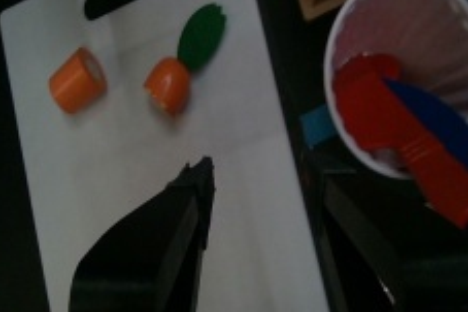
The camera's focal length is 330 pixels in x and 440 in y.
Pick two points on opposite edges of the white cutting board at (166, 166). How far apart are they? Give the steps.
Actual span ≈ 28.5 cm
Opposite edges: (32, 198), (285, 138)
Apparent span = √((285 - 32)² + (198 - 138)²) = 260 px
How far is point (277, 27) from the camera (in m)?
0.34
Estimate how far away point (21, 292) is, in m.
0.35
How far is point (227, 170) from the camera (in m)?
0.33
